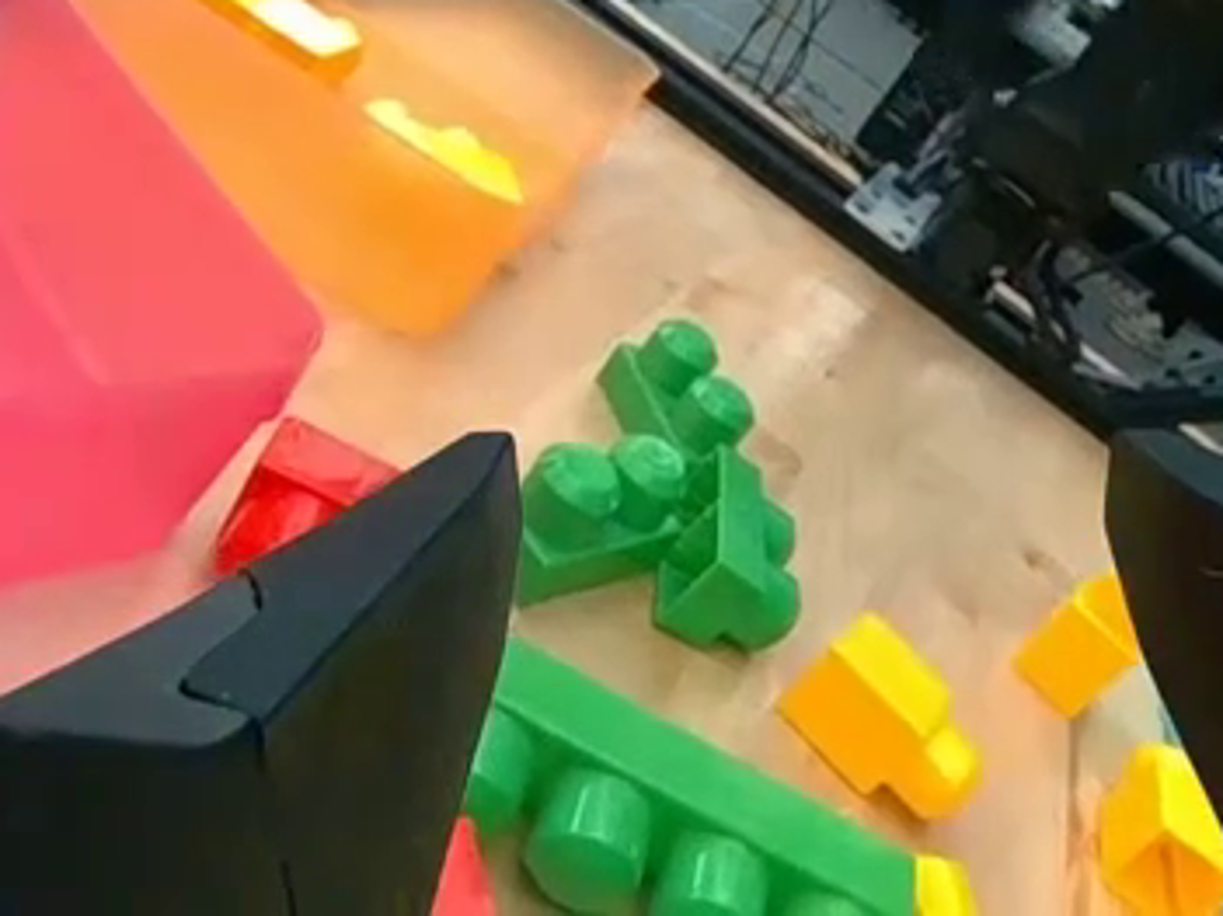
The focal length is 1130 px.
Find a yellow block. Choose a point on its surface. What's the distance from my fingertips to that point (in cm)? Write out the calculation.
Where the fingertips would meet: pixel (804, 496), depth ≈ 11.0 cm
Yellow block: pixel (865, 705), depth ≈ 33.9 cm
Forward = object depth - fingertip depth = 33.9 - 11.0 = 22.9 cm
Right of the fingertips ≈ 4.0 cm
Down from the fingertips ≈ 10.3 cm
Straight-line distance = √(forward² + right² + down²) = √(22.9² + 4.0² + 10.3²) = 25.4 cm
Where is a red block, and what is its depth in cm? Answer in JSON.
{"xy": [315, 478], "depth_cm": 27.3}
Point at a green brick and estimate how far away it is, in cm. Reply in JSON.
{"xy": [646, 813], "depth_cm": 25.8}
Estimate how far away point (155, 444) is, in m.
0.23
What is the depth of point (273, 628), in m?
0.07
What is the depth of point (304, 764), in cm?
6.4
